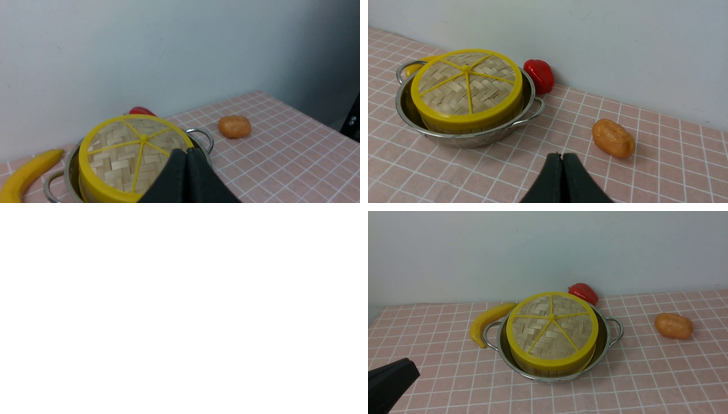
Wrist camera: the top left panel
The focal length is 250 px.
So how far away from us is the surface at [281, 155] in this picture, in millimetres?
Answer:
643 mm
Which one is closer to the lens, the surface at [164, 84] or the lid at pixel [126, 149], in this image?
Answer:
The lid at pixel [126, 149]
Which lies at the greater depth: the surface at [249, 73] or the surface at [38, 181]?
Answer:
The surface at [249, 73]
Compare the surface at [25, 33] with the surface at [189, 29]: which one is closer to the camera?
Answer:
The surface at [25, 33]
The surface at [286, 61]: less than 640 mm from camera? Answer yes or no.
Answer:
No
